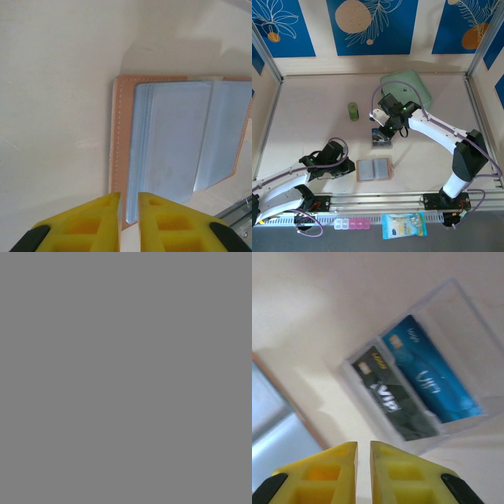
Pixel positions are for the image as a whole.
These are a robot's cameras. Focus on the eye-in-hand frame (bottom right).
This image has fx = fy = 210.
finger-to-dark credit card at pixel (391,396) gap ... 3.7 inches
L/R offset from the gripper to the blue credit card at pixel (430,375) ... 2.1 inches right
camera-to-blue credit card at pixel (430,375) distance ... 6.5 inches
